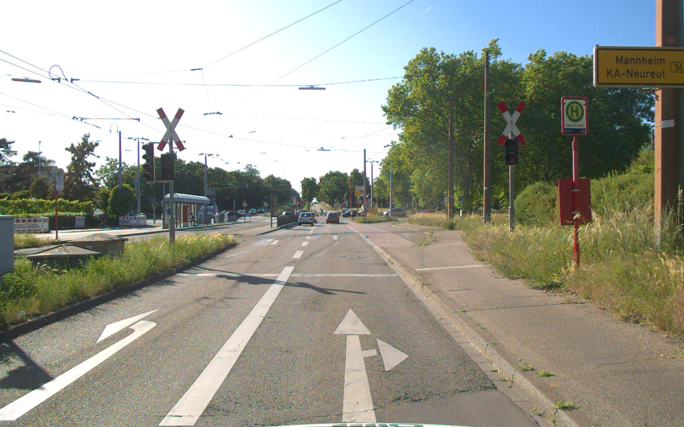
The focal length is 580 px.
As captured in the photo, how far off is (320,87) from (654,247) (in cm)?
2821

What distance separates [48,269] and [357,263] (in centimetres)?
788

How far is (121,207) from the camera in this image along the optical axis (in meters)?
66.0

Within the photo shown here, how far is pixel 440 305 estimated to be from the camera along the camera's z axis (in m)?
9.23

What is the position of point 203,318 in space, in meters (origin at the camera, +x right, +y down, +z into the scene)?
(-2.04, 1.46, 8.13)

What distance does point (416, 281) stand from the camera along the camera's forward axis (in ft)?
40.0

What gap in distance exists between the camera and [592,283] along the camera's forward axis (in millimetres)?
8424

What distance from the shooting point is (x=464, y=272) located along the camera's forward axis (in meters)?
12.3

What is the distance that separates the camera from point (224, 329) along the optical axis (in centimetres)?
735

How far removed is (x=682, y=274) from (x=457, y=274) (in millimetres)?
6039

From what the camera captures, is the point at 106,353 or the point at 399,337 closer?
the point at 106,353

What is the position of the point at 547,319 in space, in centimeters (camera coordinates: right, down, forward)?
(248, 129, 713)

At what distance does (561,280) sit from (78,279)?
8.04 metres

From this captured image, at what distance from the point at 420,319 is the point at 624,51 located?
5182 mm

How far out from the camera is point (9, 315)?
712cm

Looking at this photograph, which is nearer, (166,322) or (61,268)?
(166,322)

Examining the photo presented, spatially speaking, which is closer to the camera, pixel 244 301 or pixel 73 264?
pixel 244 301

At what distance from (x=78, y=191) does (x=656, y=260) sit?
68163 millimetres

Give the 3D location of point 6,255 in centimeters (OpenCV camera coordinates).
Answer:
(-589, 75, 992)

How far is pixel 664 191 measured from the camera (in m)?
16.9

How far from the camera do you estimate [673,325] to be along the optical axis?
236 inches

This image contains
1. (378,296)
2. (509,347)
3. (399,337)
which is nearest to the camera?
(509,347)

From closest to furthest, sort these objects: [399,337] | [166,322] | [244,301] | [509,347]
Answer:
[509,347] < [399,337] < [166,322] < [244,301]
